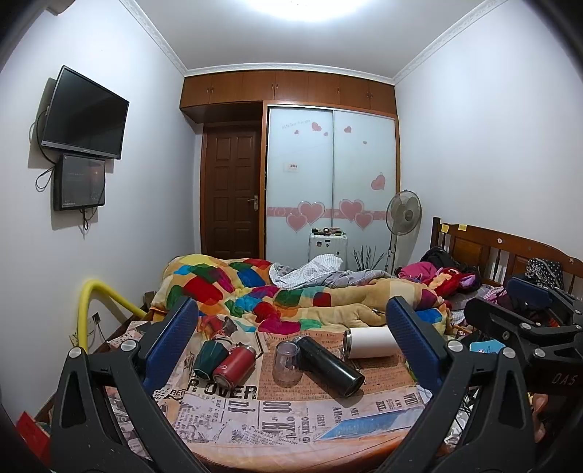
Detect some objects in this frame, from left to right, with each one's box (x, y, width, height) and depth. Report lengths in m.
- colorful patchwork blanket: [151, 254, 296, 81]; 1.103 m
- brown wooden door: [180, 75, 31, 33]; 2.058 m
- dark green mug: [193, 340, 36, 41]; 0.448 m
- brown wooden door: [202, 126, 59, 133]; 2.886 m
- brown wooden door: [209, 72, 34, 31]; 2.079 m
- brown wooden door: [242, 71, 33, 30]; 2.095 m
- clear glass cup: [272, 341, 31, 46]; 0.441 m
- brown wooden door: [275, 71, 34, 31]; 2.111 m
- black tumbler: [293, 335, 72, 62]; 0.458 m
- brown wooden door: [308, 72, 31, 32]; 2.129 m
- brown wooden door: [339, 76, 31, 33]; 2.148 m
- brown wooden door: [369, 81, 27, 33]; 2.172 m
- electric fan: [385, 190, 37, 85]; 1.879 m

